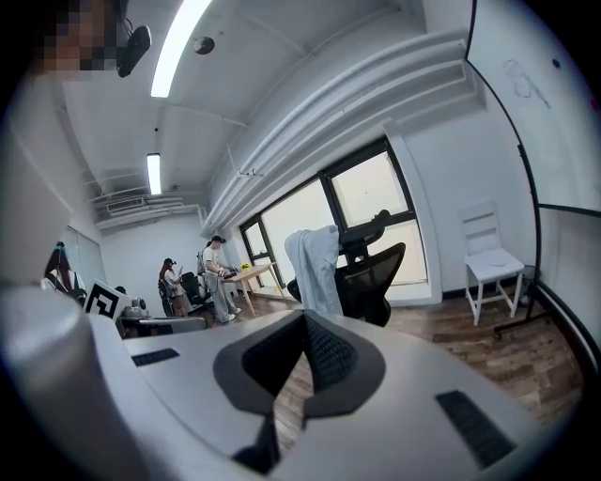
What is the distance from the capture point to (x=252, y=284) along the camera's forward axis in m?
3.323

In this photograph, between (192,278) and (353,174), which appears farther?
(192,278)

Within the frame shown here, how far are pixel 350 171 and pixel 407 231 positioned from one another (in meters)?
0.962

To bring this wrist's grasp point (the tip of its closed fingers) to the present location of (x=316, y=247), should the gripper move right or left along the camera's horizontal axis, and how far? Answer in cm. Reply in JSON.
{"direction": "right", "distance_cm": 4.5}

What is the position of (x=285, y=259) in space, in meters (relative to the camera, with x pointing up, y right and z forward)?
(-0.381, -0.324, 2.708)

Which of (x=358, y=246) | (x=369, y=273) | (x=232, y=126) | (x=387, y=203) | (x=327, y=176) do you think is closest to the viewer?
(x=358, y=246)

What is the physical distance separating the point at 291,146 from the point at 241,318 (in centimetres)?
267.6

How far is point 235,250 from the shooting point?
3307mm

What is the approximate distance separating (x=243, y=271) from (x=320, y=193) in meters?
1.824

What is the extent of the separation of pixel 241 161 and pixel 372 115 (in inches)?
82.37

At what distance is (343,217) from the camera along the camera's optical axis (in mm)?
1781

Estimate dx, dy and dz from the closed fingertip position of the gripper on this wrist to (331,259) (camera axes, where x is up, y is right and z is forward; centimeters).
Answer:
(0.6, 7.8, 22.9)

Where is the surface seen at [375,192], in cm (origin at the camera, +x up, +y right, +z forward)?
(55.0, 82.9, 147.4)

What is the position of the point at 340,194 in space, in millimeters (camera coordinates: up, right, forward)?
(586, 489, 1757)

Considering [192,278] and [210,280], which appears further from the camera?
[192,278]

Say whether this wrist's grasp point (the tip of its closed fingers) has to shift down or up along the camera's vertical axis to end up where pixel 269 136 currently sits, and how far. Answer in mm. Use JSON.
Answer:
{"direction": "up", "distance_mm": 1039}

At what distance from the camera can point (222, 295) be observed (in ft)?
7.306

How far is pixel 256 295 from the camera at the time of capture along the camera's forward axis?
3179 millimetres

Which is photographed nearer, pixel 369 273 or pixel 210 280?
pixel 369 273

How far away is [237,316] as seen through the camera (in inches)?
90.96

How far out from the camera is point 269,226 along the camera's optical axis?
279.8 centimetres

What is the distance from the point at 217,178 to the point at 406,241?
12.755 feet

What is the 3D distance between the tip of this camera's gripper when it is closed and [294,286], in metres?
0.428

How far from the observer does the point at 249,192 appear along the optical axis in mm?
2235

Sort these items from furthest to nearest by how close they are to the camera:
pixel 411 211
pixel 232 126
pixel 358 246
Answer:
pixel 232 126 → pixel 411 211 → pixel 358 246

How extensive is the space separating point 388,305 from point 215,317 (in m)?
3.035

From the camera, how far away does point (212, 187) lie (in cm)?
324.0
